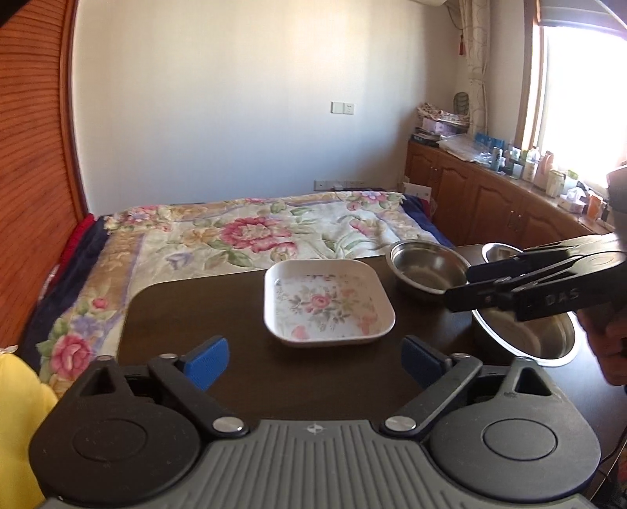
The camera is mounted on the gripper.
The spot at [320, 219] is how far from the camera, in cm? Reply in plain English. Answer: Seen from the camera, the spot at [320, 219] lies at a depth of 116.5 cm.
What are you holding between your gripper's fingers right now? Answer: Nothing
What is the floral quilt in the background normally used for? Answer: Keeping warm in bed
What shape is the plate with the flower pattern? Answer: Square with rounded corners
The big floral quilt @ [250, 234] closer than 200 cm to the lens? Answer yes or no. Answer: yes
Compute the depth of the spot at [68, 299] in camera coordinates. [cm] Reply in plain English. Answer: The estimated depth of the spot at [68, 299] from the camera is 55.4 cm.
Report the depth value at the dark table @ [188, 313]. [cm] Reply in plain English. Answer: The distance from the camera to the dark table @ [188, 313] is 32.0 cm.
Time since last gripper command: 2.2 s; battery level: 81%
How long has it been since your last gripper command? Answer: It has been 2.2 seconds since my last gripper command.
